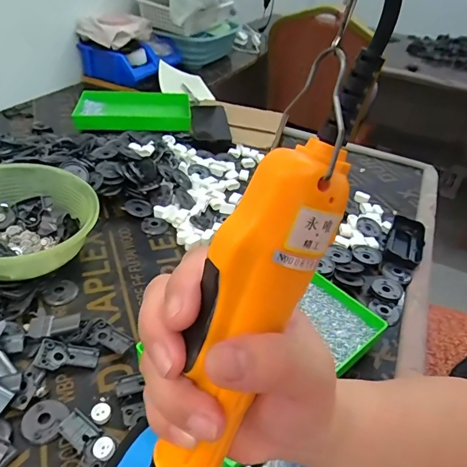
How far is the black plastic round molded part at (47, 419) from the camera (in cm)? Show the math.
Endpoints: (54, 399), (31, 443)
Real size ≈ 4.5 cm
Size in pixels = √((54 − 31)² + (443 − 399)²) = 50 px
Focal length ≈ 410 px
Depth = focal length × real size / size in pixels = 410 × 4.5 / 50 = 36.9 cm
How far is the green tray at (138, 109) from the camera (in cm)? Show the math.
Endpoints: (72, 111), (191, 113)
Real size ≈ 26.4 cm
Size in pixels = √((191 − 72)² + (113 − 111)²) = 119 px
Depth = focal length × real size / size in pixels = 410 × 26.4 / 119 = 91.0 cm
